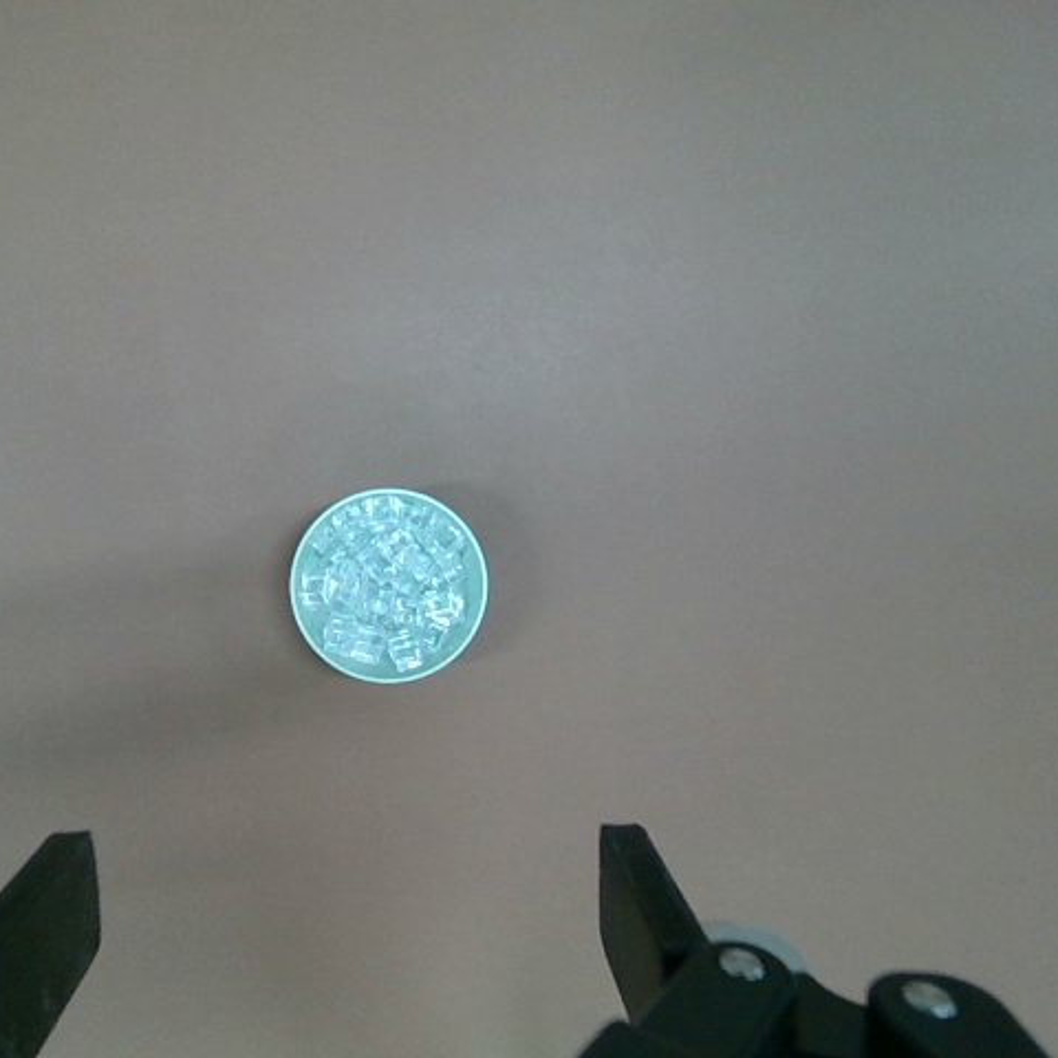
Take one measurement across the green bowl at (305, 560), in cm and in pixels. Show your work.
Real span ≈ 13.6 cm
Edges: (289, 586), (486, 586)
Span in the image = 486 - 289 = 197 px
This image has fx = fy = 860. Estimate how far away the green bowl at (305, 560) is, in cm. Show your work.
Depth = focal length · real span / span in the image = 860 · 13.6 / 197 = 59.4 cm
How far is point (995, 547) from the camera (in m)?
0.641
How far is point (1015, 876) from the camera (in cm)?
67.4
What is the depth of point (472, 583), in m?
0.598
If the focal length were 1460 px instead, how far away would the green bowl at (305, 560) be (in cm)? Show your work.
Depth = focal length · real span / span in the image = 1460 · 13.6 / 197 = 100.8 cm
